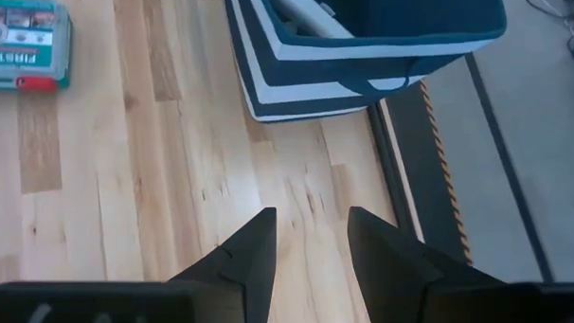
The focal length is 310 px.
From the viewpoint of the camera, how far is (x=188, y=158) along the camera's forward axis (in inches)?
18.30

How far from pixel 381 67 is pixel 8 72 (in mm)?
460

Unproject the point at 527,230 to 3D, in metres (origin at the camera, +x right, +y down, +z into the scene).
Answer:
(1.330, 0.383, 1.698)

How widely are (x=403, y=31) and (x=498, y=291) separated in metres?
0.490

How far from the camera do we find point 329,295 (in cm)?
47.2

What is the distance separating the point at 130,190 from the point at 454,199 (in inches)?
63.64

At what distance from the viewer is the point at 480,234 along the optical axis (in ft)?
5.273

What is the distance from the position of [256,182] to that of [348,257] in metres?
0.191

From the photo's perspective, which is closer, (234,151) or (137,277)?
(137,277)

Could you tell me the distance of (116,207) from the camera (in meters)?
0.421

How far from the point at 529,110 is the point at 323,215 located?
81.42 inches

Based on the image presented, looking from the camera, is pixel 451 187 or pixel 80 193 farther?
pixel 451 187

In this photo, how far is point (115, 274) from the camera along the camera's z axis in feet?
1.317

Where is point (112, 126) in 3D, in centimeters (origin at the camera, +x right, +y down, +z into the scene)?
(-25.6, -5.1, 44.6)

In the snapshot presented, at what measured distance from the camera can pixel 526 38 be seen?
2.084 metres

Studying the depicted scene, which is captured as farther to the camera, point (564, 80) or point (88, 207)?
point (564, 80)

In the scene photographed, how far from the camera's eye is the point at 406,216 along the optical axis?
1.735 feet

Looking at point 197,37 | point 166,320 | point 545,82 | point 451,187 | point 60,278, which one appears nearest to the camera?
point 166,320

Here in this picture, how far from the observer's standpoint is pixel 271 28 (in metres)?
0.271

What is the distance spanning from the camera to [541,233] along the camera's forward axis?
171.8cm

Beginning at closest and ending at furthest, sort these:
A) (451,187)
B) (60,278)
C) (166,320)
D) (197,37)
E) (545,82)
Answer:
(166,320)
(60,278)
(197,37)
(451,187)
(545,82)

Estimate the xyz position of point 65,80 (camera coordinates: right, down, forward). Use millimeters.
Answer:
(-309, -114, 423)

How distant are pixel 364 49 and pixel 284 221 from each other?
0.939 feet
